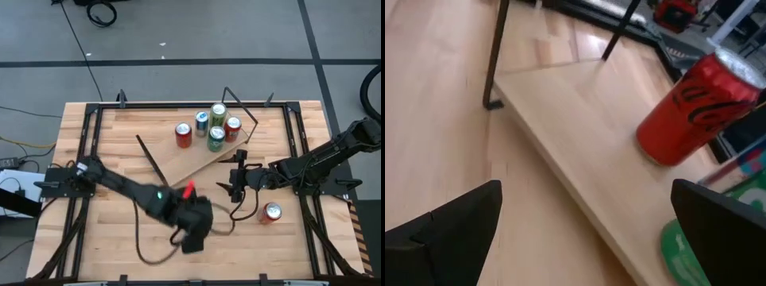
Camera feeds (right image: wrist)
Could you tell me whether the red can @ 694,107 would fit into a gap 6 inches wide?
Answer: yes
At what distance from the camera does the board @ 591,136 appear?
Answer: 11.1 inches
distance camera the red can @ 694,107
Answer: 9.7 inches
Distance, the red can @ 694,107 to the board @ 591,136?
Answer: 4.2 inches
